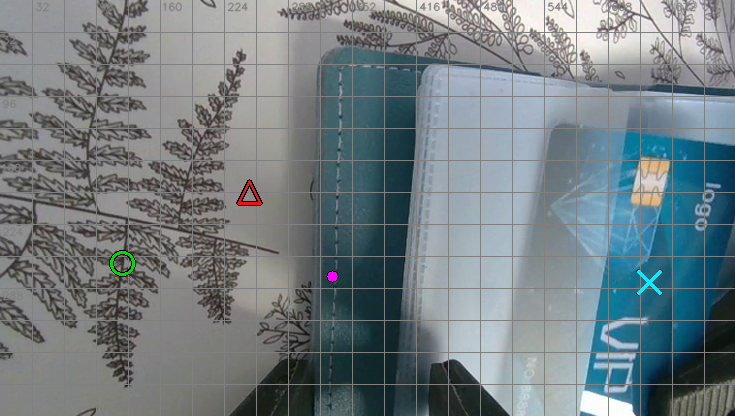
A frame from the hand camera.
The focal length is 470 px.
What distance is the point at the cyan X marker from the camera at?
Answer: around 0.113 metres
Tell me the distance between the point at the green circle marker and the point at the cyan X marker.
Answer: around 0.115 metres
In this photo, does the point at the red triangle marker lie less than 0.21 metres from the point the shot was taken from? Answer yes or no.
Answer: yes
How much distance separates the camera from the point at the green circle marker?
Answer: around 0.078 metres
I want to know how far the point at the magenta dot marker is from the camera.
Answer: around 0.092 metres
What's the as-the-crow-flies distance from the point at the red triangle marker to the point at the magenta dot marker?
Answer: around 0.023 metres
